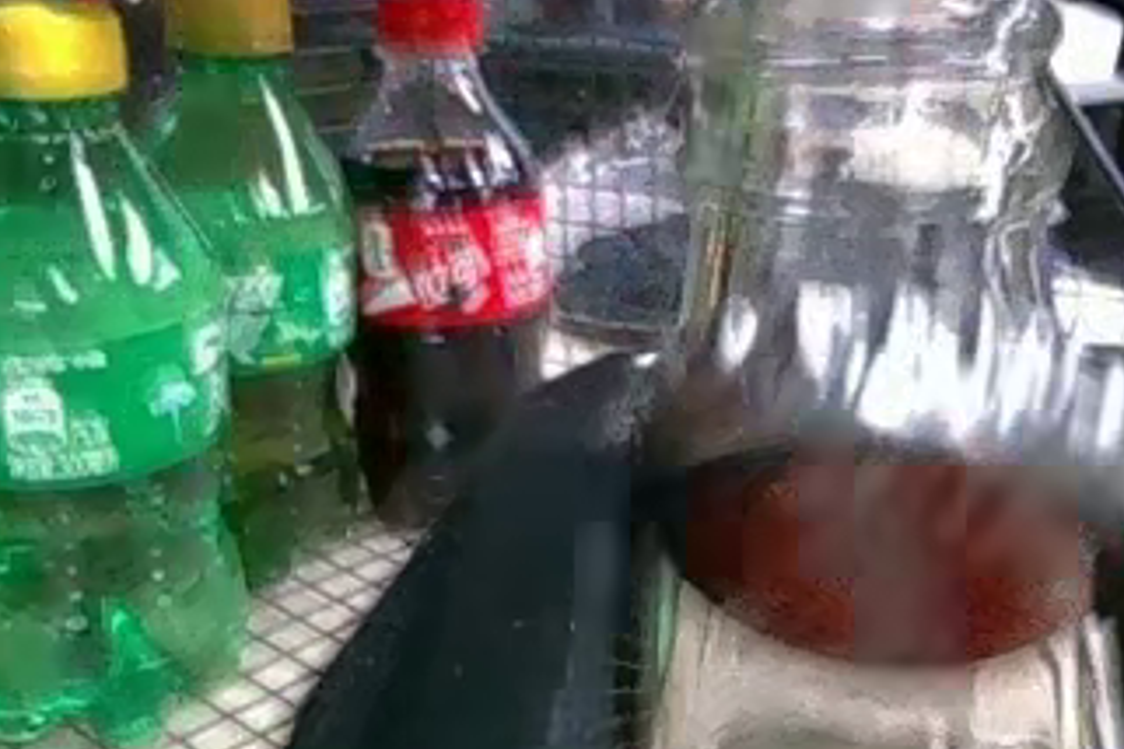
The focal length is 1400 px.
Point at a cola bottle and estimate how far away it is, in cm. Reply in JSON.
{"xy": [449, 218], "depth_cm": 41.9}
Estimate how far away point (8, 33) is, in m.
0.286
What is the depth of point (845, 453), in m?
0.081
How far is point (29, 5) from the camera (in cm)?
28.9
